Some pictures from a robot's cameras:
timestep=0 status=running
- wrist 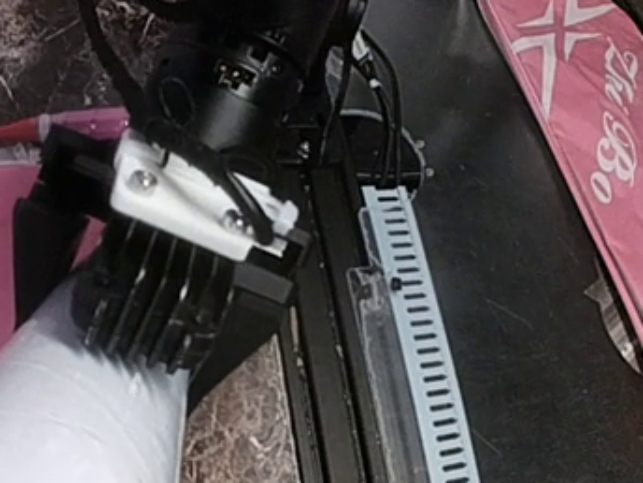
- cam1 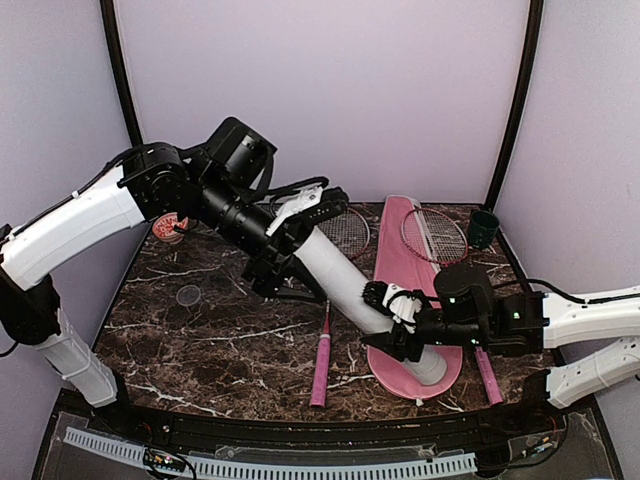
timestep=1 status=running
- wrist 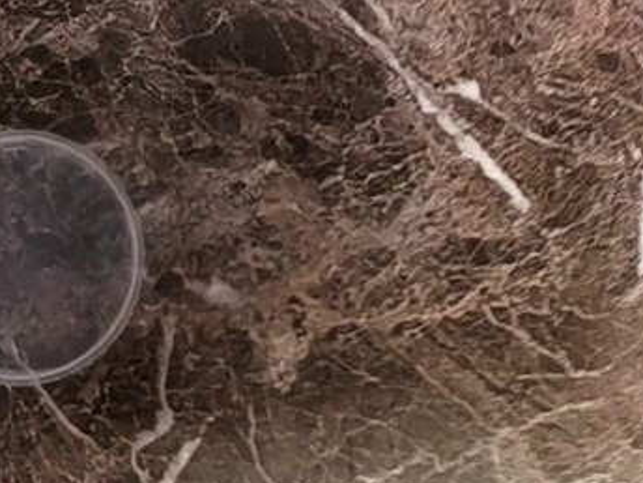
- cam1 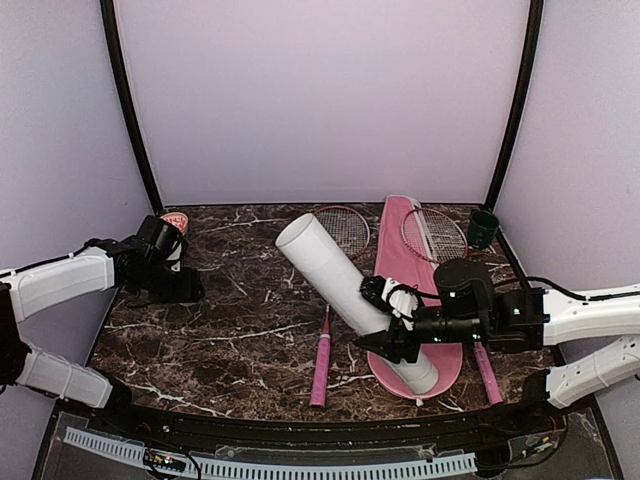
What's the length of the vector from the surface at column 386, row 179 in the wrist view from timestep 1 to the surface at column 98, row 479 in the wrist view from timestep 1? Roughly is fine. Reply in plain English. Around 0.12 meters, point to point.
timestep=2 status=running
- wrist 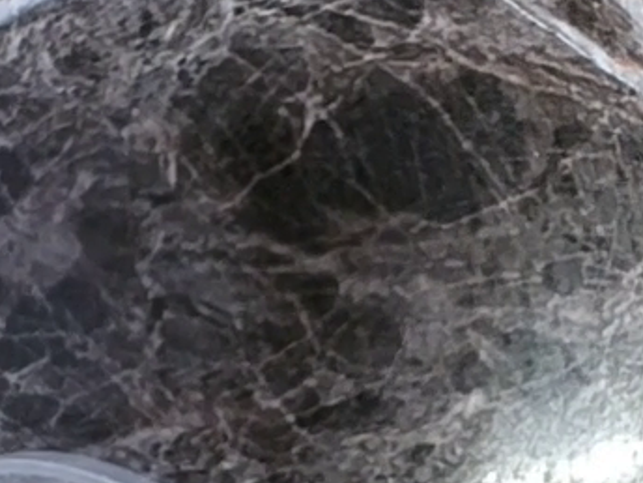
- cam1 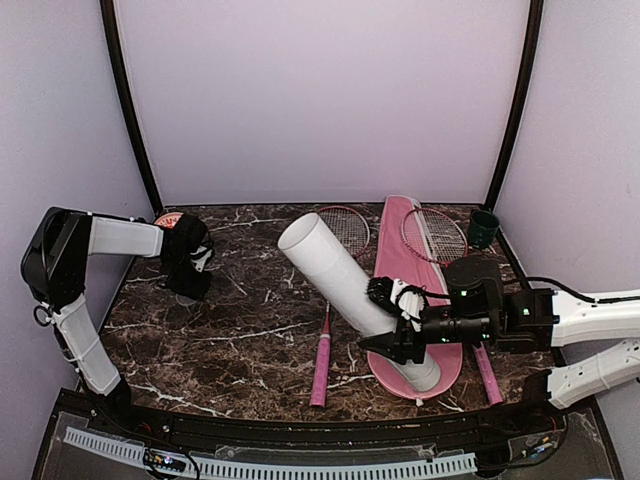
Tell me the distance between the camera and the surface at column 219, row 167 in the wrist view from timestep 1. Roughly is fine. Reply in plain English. The surface at column 219, row 167 in the wrist view from timestep 1 sits about 0.17 meters away.
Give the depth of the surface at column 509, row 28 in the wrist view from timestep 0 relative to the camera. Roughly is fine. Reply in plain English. About 0.66 meters.
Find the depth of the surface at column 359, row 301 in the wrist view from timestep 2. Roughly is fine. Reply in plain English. The surface at column 359, row 301 in the wrist view from timestep 2 sits about 0.09 meters away.
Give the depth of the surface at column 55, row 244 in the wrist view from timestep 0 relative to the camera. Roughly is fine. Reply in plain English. It's 0.20 meters away.
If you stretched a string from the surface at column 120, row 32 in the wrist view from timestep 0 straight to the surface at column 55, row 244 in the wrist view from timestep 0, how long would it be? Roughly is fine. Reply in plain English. Just about 0.42 meters.
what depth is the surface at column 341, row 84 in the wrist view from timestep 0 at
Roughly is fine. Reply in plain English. I'd say 0.52 meters.
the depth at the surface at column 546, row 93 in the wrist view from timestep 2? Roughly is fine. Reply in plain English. It's about 0.08 meters away.
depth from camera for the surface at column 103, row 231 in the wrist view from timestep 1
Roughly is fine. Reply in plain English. Estimated at 0.16 meters.
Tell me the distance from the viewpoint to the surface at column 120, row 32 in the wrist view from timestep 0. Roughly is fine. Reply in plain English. 0.56 meters, roughly.
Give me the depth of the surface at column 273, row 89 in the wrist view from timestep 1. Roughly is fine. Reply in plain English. 0.18 meters or so.
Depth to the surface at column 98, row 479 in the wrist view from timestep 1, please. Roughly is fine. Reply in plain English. Maybe 0.16 meters.
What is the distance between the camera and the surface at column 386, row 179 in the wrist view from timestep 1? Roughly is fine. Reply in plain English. Looks like 0.19 meters.
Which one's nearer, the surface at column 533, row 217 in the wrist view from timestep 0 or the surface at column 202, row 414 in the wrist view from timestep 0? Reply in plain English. It looks like the surface at column 202, row 414 in the wrist view from timestep 0 is nearer.
